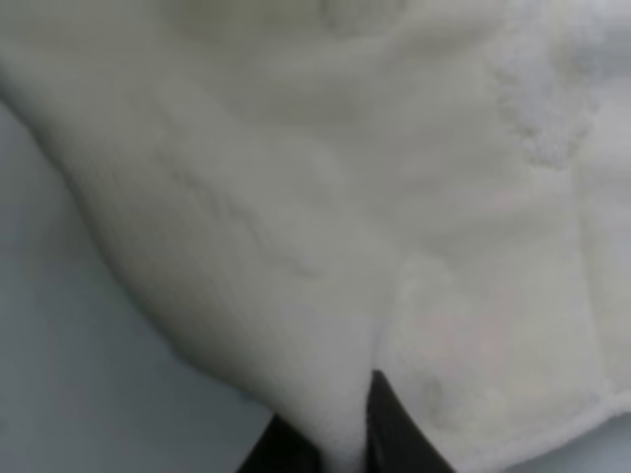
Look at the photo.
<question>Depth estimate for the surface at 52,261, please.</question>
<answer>Its depth is about 15.6 centimeters.</answer>
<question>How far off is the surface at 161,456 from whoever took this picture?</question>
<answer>Roughly 16.3 centimeters from the viewpoint.</answer>
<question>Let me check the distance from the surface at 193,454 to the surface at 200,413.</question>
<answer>approx 1.2 centimeters</answer>
